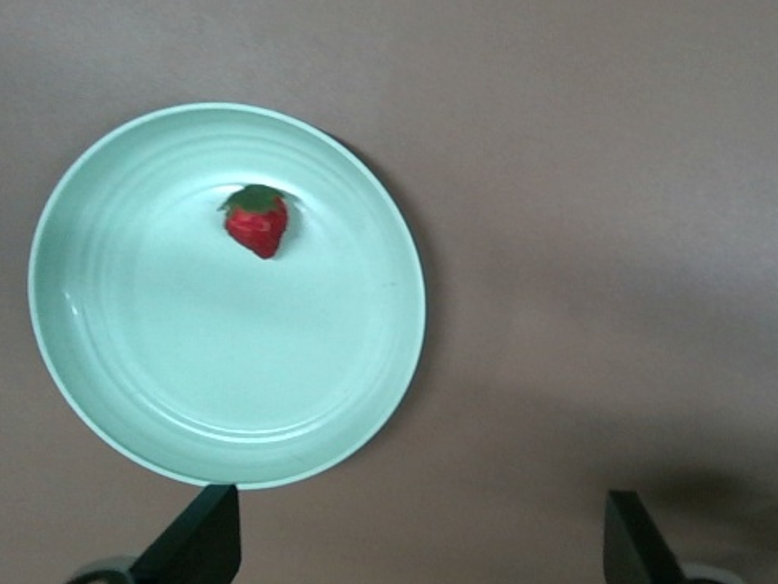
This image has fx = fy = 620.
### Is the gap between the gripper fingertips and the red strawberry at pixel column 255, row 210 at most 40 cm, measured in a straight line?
yes

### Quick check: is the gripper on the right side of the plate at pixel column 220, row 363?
yes

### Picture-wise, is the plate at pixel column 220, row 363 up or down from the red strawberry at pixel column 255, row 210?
down

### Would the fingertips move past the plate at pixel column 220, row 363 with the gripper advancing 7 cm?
no

